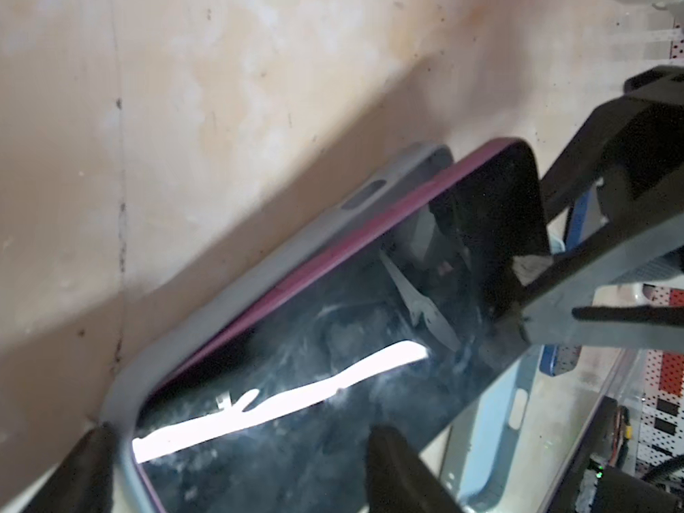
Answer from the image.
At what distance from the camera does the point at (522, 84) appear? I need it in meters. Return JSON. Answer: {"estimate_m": 0.247}
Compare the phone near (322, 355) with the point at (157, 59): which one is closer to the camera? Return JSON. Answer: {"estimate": "point at (157, 59)"}
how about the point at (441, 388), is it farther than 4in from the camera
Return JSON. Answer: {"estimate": true}
